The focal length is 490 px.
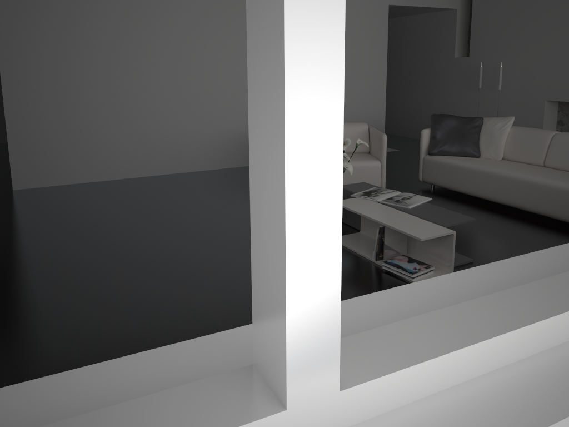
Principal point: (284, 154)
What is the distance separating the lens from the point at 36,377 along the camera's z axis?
219cm

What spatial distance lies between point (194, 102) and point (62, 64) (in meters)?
1.59

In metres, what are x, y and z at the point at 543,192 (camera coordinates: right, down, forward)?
(2.24, 0.32, 4.23)

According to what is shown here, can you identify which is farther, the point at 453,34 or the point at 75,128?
the point at 453,34

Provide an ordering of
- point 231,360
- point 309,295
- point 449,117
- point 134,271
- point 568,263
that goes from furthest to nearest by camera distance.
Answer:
point 449,117, point 134,271, point 568,263, point 231,360, point 309,295

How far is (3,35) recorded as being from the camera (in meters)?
5.26

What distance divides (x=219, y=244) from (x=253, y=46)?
3.33 meters

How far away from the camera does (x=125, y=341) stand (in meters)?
2.47

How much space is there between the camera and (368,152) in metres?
5.65

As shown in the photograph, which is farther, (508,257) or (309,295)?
(508,257)

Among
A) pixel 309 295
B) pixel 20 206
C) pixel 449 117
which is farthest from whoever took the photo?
pixel 449 117

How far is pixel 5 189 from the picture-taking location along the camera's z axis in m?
5.56

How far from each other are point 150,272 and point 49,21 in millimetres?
3550

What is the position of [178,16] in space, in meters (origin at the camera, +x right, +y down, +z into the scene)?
(-1.32, -1.70, 6.05)

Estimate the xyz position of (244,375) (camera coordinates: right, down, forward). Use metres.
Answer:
(-0.06, 0.31, 0.70)

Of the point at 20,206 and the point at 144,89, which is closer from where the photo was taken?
the point at 20,206

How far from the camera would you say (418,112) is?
907 cm

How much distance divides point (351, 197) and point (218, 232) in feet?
3.79

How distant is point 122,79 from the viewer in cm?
587

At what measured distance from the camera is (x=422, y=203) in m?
3.76

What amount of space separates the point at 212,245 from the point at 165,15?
3.37 meters

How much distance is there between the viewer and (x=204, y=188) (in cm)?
557

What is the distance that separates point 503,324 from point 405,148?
24.7 feet
